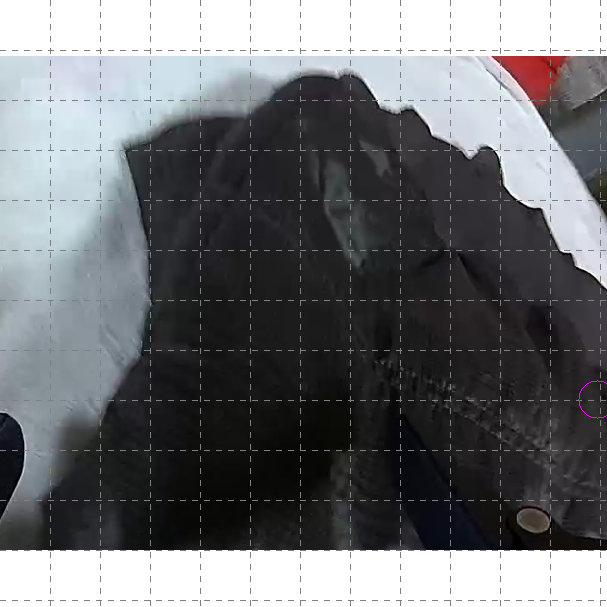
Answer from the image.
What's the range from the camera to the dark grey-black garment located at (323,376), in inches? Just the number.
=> 5
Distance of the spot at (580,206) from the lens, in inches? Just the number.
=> 25
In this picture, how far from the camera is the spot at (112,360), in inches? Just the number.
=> 6
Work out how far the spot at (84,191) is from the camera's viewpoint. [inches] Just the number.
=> 6
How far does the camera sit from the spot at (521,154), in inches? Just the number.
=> 20
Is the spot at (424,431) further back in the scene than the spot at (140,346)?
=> No
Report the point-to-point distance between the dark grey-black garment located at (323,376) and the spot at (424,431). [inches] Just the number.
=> 1
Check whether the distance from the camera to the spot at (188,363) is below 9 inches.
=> Yes
